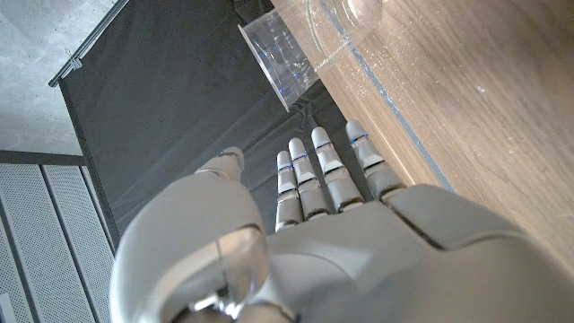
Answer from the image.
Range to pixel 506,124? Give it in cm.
14.0 cm
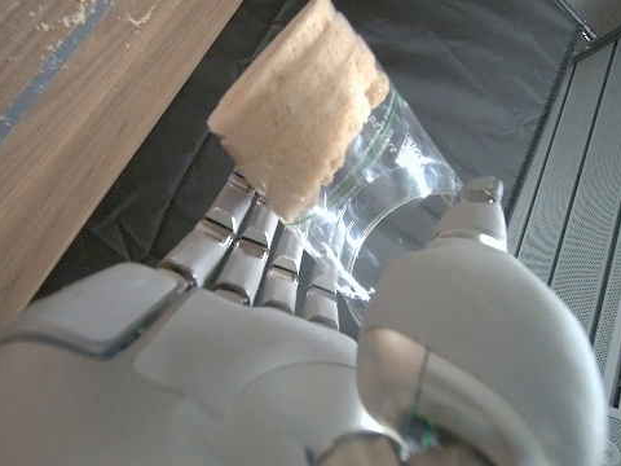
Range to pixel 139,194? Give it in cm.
54.4 cm
